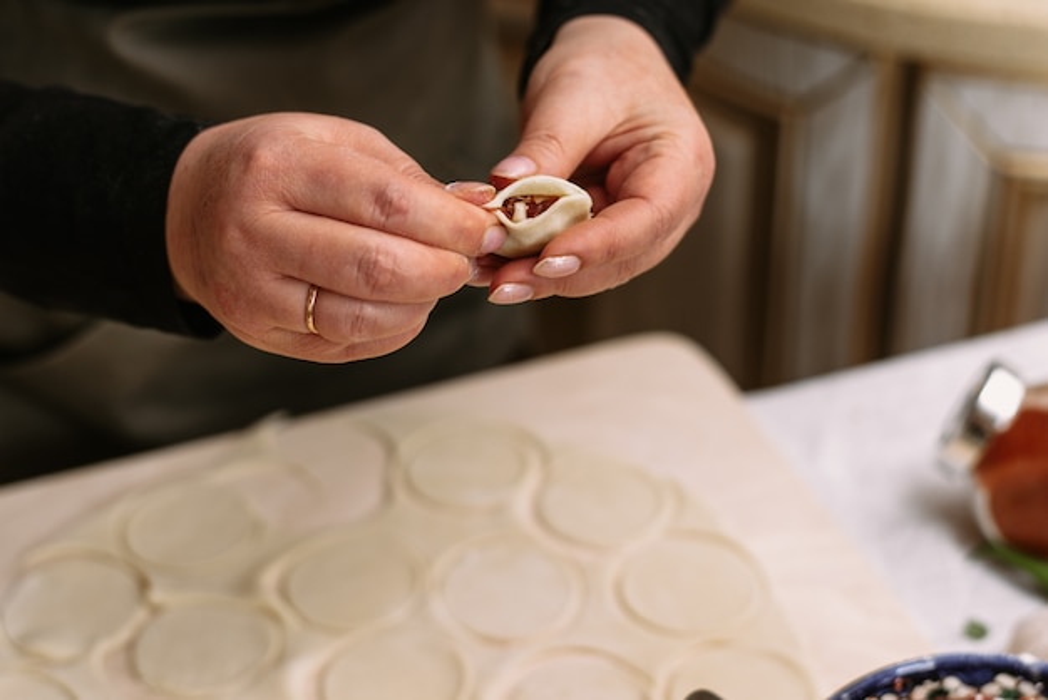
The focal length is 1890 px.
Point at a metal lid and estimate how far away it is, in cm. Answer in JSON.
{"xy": [981, 417], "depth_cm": 79.7}
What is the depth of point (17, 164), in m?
0.754
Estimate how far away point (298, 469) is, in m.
0.880
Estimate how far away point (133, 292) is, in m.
0.743
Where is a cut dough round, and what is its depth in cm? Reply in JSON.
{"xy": [690, 583], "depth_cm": 80.4}
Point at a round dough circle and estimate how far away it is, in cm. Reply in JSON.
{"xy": [205, 647], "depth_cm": 78.3}
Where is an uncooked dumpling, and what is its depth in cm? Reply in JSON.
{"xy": [538, 211], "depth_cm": 70.9}
